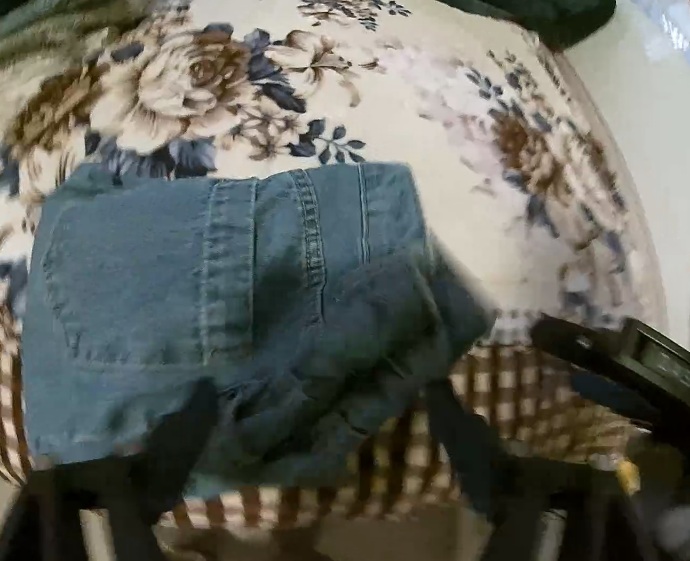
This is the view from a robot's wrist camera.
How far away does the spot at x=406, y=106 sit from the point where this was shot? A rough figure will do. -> That's 32 cm.
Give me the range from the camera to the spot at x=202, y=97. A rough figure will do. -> I'd say 26 cm.
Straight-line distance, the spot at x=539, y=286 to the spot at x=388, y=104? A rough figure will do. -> Around 25 cm, point to point.
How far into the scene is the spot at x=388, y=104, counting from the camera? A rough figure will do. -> The depth is 31 cm.
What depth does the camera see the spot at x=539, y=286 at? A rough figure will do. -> Roughly 30 cm.
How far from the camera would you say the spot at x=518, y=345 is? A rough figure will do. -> Maybe 28 cm.
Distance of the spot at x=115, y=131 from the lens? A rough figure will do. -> Roughly 23 cm.
